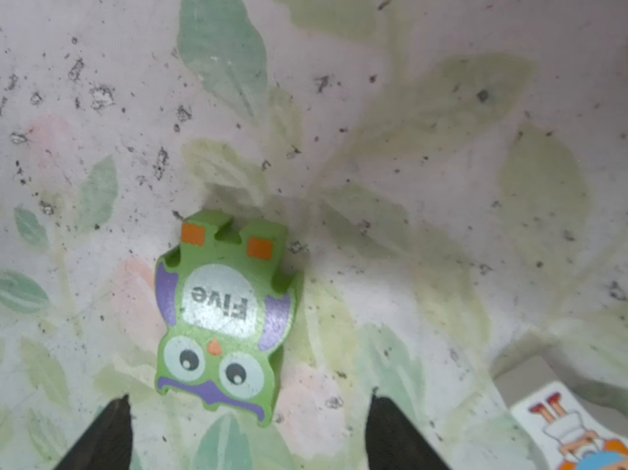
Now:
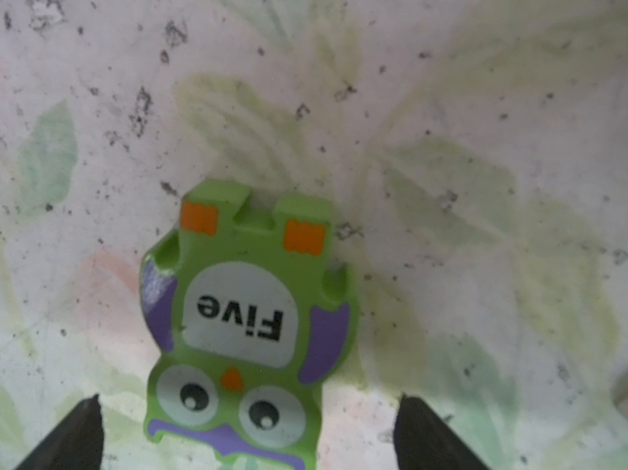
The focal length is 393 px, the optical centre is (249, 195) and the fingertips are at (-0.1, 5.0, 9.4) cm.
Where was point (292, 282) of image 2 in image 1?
[253, 278]
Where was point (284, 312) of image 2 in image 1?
[248, 299]
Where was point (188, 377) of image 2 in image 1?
[185, 345]
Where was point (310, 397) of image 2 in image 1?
[267, 362]
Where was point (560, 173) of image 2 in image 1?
[437, 210]
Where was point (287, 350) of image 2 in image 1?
[250, 326]
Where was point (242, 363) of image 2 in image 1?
[221, 335]
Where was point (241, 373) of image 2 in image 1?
[220, 342]
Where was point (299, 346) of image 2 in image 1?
[258, 324]
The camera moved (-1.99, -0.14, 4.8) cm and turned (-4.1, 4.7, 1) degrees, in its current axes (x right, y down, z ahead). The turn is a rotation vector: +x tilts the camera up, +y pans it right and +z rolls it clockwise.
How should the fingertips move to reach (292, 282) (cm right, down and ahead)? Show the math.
In image 1: (253, 278)
Lens distortion: small
Without the rotation = (253, 278) rotated by (4.1, -4.7, -1) degrees = (222, 249)
Parallax in x = 222 - 292 = -70 px
Pixels from centre = 222 - 249 = -27 px
Depth = (focal length · move right - pixels from centre · move ahead) / parallax = (393 · (-1.99) - (-27) · 4.8) / (-70) = (-782.07 - (-129.6)) / (-70) = -652.47 / (-70) = 9.3 cm
Right of the camera ≈ 1.0 cm
Down from the camera ≈ 1.9 cm
From the fingertips = (right, down, depth) - fingertips = (1.0, 1.9, 9.3) - (-0.1, 5.0, 9.4) = (1.1, -3.1, -0.1) cm
Would the fingertips close on that exact spot? no
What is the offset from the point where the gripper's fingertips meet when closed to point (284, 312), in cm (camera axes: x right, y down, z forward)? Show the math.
In image 1: (248, 299)
Lens distortion: small
Without the rotation = (248, 299) rotated by (4.1, -4.7, -1) degrees = (218, 270)
Parallax in x = 218 - 284 = -66 px
Pixels from centre = 218 - 249 = -31 px
Depth = (focal length · move right - pixels from centre · move ahead) / parallax = (393 · (-1.99) - (-31) · 4.8) / (-66) = (-782.07 - (-148.8)) / (-66) = -633.27 / (-66) = 9.6 cm
Right of the camera ≈ 0.8 cm
Down from the camera ≈ 2.7 cm
From the fingertips = (right, down, depth) - fingertips = (0.8, 2.7, 9.6) - (-0.1, 5.0, 9.4) = (0.9, -2.3, 0.2) cm
Would the fingertips close on that exact spot? no
